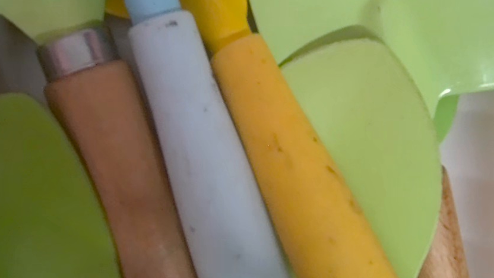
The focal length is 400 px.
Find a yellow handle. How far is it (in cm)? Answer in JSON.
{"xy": [343, 270], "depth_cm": 9.5}
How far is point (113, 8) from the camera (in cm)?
10.4
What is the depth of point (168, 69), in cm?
9.6
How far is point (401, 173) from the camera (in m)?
0.114
